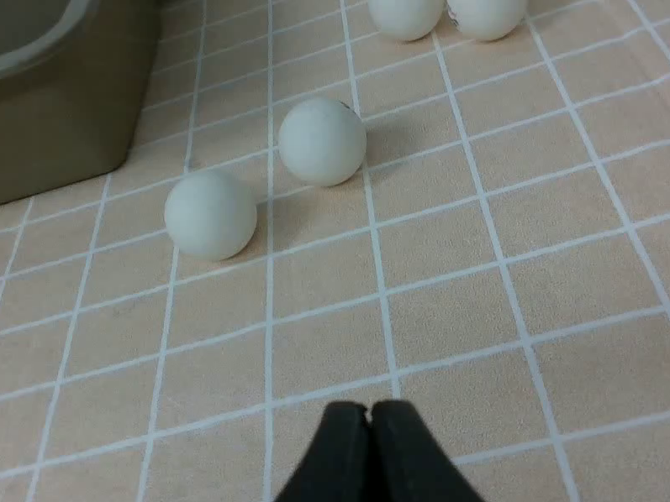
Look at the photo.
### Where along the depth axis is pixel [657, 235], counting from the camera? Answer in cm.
27.5

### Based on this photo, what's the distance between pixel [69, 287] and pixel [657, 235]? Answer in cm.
26.3

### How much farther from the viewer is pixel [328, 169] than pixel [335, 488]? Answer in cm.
24.8

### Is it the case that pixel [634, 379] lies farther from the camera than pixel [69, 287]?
No.

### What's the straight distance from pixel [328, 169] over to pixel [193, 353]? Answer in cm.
9.8

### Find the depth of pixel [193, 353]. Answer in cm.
31.2

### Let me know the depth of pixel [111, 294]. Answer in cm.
35.5

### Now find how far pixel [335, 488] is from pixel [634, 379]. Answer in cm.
17.9

